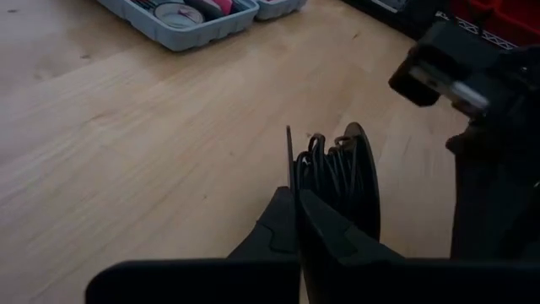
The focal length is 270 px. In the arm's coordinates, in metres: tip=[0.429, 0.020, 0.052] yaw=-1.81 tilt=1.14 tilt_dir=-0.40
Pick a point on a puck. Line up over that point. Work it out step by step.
Puck: pixel (348, 190)
Going straight down, the gripper lands at: (258, 254)
Gap right in the image ≈ 0.026 m
Gap up in the image ≈ 0.012 m
Image right, in the arm's axes = (cos(yaw), sin(yaw)) = (cos(-1.81), sin(-1.81)) = (-0.237, -0.972)
Image up, in the arm's axes = (-sin(yaw), cos(yaw)) = (0.972, -0.237)
Move = gap right * image right + gap up * image up = 0.026 * (-0.237, -0.972) + 0.012 * (0.972, -0.237) = (0.006, -0.028) m
New position = tip + move = (0.429, 0.020) + (0.006, -0.028) = (0.435, -0.008) m
Length of the move = sqrt(0.006^2 + (-0.028)^2) = 0.029 m
Lined up before moving (within 0.02 m)? 0.029 >= 0.02, so no
